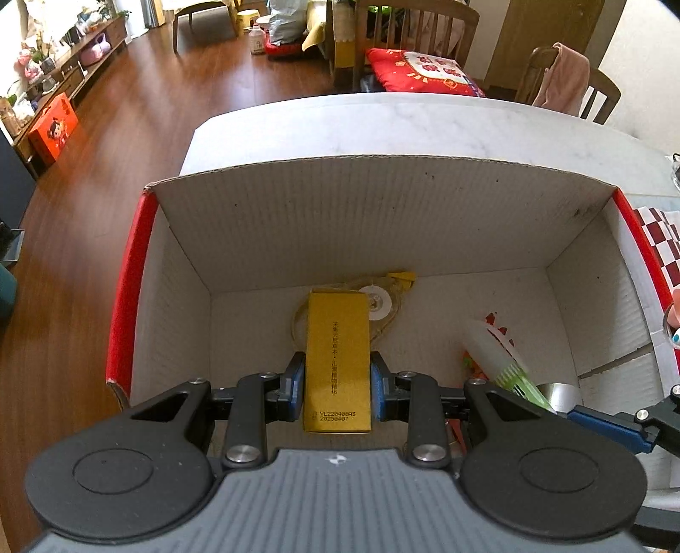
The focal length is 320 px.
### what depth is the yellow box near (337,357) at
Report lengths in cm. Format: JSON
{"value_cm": 13.5}

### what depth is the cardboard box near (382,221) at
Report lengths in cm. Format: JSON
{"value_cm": 16.6}

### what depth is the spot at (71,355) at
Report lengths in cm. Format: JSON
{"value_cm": 86.5}

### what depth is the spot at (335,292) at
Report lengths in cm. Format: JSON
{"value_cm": 15.4}

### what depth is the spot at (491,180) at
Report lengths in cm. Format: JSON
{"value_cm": 14.4}

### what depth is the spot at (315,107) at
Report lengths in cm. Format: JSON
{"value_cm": 32.0}

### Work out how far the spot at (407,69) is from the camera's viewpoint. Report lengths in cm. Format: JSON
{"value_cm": 75.7}

